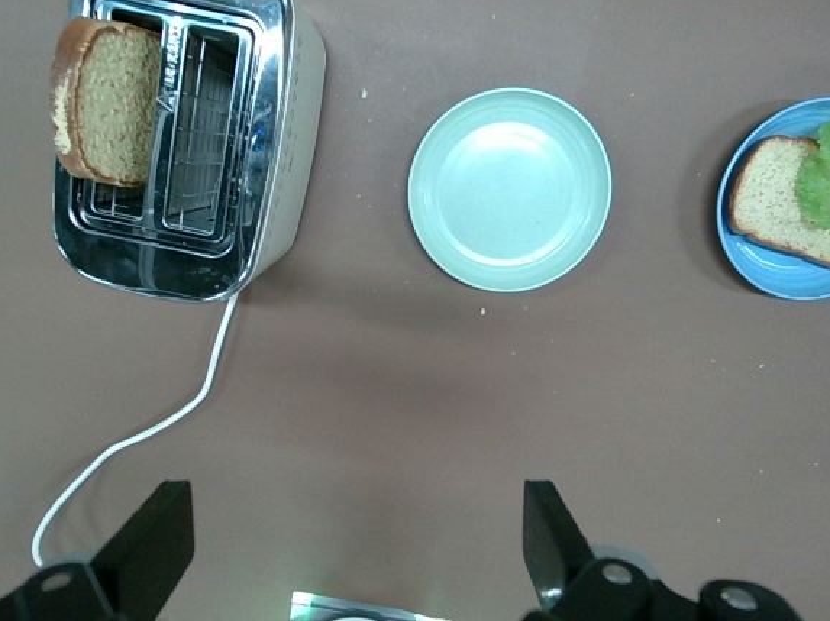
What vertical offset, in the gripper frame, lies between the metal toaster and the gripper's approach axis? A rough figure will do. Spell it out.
nine centimetres up
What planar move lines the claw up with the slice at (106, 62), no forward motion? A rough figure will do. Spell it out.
seventeen centimetres to the left, eighteen centimetres up
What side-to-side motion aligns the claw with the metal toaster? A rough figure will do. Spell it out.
twelve centimetres to the left
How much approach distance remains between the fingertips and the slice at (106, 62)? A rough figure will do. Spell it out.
twenty-one centimetres
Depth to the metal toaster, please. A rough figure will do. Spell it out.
forty centimetres
